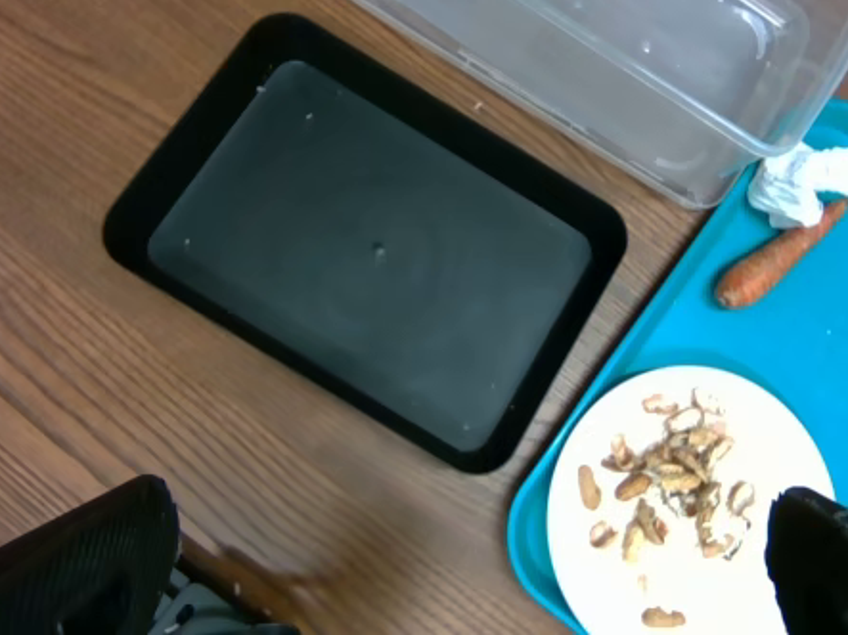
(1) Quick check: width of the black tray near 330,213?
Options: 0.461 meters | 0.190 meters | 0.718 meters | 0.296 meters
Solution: 0.190 meters
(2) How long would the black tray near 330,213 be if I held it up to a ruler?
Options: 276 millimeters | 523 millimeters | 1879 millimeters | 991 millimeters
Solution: 276 millimeters
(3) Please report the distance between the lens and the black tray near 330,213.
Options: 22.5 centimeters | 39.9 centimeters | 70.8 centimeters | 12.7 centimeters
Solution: 39.9 centimeters
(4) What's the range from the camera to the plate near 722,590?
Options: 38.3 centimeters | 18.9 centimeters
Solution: 38.3 centimeters
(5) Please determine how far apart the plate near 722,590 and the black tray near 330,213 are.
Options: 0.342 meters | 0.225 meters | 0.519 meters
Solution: 0.342 meters
